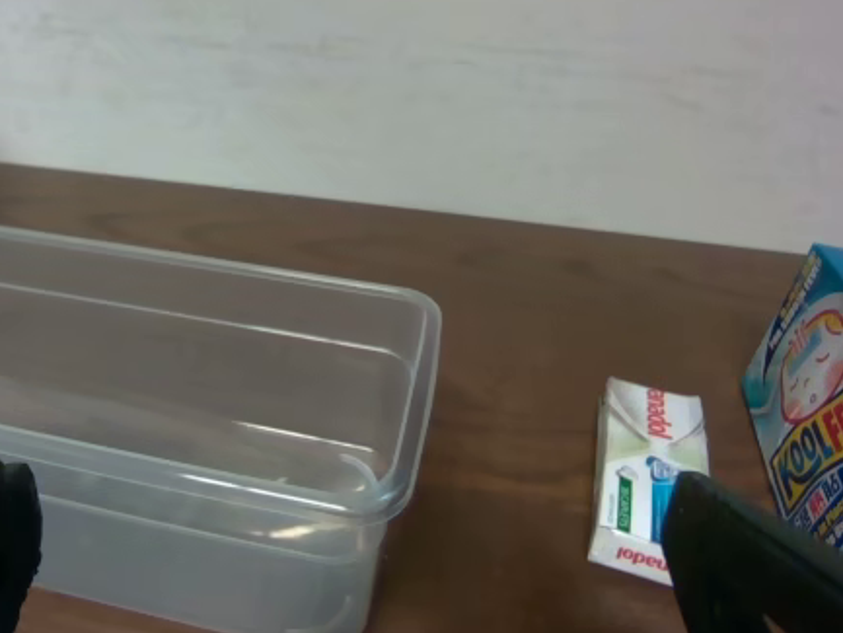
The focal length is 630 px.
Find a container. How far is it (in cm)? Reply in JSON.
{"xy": [203, 388], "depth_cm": 34.8}
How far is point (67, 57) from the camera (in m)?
0.612
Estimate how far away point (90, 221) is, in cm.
56.5
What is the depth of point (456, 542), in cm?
29.3
